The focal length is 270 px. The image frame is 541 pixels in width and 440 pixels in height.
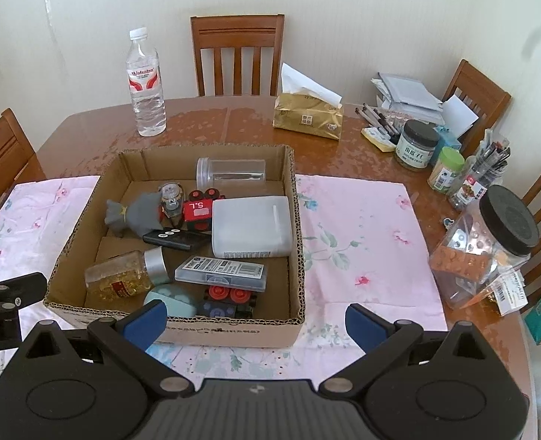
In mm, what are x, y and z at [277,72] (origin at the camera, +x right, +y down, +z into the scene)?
(35, -642, 1088)

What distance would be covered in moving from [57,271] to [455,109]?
1441 millimetres

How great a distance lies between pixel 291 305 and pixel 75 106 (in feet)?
5.165

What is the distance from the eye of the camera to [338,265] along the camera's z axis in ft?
1.083

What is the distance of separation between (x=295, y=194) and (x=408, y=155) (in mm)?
288

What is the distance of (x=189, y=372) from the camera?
0.236 meters

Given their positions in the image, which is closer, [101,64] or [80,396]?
[80,396]

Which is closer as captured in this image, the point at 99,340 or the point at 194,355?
the point at 99,340

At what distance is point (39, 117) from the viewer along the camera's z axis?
3.741ft

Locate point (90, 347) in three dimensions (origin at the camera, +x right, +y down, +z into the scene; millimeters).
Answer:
(-60, 42, 71)

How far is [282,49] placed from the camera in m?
1.068

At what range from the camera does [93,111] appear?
23.25 inches

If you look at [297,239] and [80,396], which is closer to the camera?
[80,396]

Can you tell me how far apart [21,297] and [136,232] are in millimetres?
201

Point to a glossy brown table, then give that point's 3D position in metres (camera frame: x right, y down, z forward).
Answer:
(199, 126), at (-0.139, -0.190, 0.523)

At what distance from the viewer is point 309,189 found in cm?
41.3

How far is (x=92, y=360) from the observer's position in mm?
72

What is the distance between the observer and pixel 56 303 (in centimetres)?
21.0
